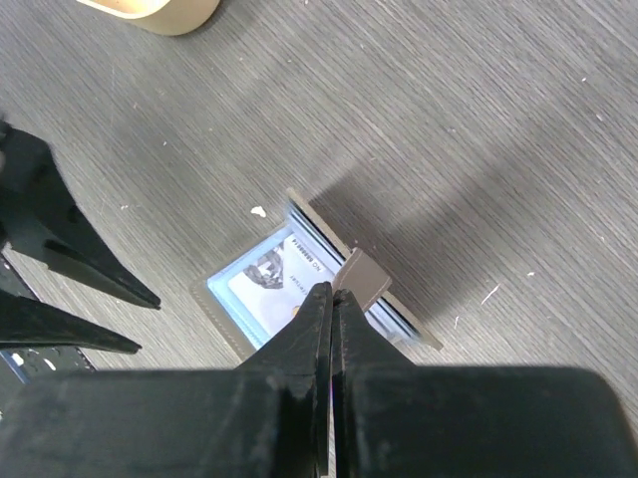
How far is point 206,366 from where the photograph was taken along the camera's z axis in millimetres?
312

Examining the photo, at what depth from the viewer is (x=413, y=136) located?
250mm

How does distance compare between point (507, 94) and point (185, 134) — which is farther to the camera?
point (185, 134)

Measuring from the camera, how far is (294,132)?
27.2 cm

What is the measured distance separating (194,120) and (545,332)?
256mm

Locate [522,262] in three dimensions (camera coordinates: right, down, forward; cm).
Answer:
(11.6, 1.3, 23.9)

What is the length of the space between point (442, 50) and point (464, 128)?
46mm

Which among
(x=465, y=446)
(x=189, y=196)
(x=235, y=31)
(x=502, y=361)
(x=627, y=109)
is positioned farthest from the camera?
(x=189, y=196)

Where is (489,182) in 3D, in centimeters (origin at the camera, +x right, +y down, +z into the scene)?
(9.7, -3.2, 23.9)

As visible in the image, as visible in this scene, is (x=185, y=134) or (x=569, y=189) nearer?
(x=569, y=189)

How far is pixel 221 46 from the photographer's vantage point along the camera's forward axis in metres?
0.28

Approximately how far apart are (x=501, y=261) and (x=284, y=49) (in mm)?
183

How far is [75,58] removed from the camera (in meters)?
0.32

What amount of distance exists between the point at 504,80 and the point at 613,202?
8.8 cm

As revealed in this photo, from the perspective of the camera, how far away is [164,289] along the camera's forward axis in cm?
31.6

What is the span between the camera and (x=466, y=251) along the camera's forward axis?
0.25m

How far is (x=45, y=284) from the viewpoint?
35.0 centimetres
